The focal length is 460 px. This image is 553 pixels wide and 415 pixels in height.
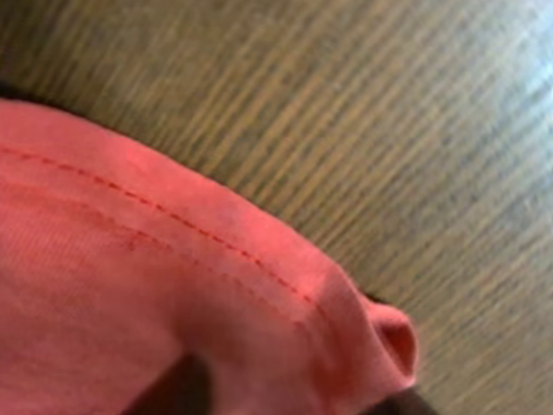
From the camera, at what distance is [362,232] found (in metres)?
0.081

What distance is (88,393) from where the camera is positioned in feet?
0.314

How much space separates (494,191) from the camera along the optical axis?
3.04 inches

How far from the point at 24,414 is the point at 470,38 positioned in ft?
0.371

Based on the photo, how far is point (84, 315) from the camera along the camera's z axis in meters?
0.087

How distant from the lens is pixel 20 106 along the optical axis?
2.78 inches

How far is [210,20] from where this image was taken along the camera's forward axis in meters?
0.068

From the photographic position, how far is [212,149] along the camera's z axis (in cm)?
7.5

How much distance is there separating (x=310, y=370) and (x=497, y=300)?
3.7cm

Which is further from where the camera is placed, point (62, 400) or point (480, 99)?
point (62, 400)

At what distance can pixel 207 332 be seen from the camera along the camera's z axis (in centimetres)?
8.7

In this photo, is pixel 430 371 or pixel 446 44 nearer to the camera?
pixel 446 44

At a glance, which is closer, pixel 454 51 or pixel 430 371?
pixel 454 51

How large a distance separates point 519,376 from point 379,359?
3.4 centimetres

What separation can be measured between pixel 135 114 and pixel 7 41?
0.021m

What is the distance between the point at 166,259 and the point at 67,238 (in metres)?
0.018

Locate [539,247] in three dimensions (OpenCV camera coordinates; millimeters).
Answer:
(47, 7, 81)

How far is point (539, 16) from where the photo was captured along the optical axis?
66 mm

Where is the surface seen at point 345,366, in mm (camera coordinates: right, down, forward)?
(13, 29, 84)

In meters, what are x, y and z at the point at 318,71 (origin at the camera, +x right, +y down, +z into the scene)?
(0.007, -0.021, 0.070)

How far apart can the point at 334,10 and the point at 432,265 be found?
4.7 cm
